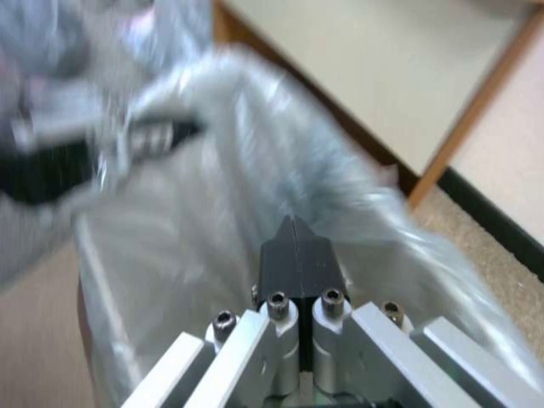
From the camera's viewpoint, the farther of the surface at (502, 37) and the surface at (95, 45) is the surface at (95, 45).
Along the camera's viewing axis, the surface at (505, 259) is 62 cm out.
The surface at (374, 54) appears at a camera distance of 30 cm.
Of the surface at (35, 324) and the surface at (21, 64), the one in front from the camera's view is the surface at (35, 324).
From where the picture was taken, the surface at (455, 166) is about 66 cm away.
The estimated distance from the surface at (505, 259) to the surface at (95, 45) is 112 cm.
